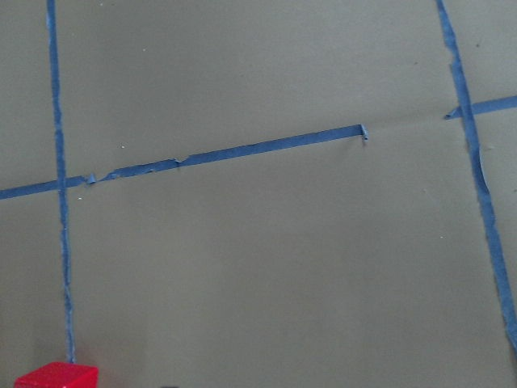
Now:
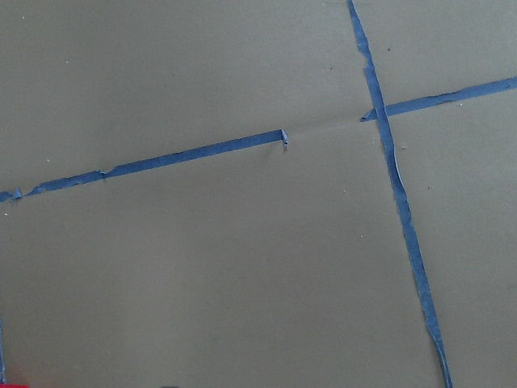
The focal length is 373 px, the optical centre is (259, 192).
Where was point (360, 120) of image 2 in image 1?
[444, 117]
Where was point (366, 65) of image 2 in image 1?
[452, 61]
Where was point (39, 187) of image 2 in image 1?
[113, 173]
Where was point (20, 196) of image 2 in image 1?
[94, 181]
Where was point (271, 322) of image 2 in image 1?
[345, 319]
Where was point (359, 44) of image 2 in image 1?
[446, 39]
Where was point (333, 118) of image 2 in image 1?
[415, 115]
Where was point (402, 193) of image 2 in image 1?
[486, 195]
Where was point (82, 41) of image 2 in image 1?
[159, 28]
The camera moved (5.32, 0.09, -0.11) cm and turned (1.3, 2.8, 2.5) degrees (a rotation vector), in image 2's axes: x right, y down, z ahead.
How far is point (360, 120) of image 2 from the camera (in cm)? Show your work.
Match in image 1: (444, 117)
Lens distortion: small
With the camera's turn undone = (444, 117) rotated by (-1.3, -2.8, -2.5) degrees = (418, 120)
Shift in x = 418 - 360 = 58 px
Pixels from centre = 418 - 259 = 159 px
Depth = (focal length * move right - pixels from centre * move ahead) / shift = (373 * 5.32 - 159 * (-0.11)) / 58 = (1984.36 - (-17.49)) / 58 = 2001.85 / 58 = 34.5 cm
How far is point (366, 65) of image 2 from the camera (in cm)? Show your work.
Match in image 1: (452, 61)
Lens distortion: small
With the camera's turn undone = (452, 61) rotated by (-1.3, -2.8, -2.5) degrees = (423, 66)
Shift in x = 423 - 366 = 57 px
Pixels from centre = 423 - 259 = 164 px
Depth = (focal length * move right - pixels from centre * move ahead) / shift = (373 * 5.32 - 164 * (-0.11)) / 57 = (1984.36 - (-18.04)) / 57 = 2002.4 / 57 = 35.1 cm
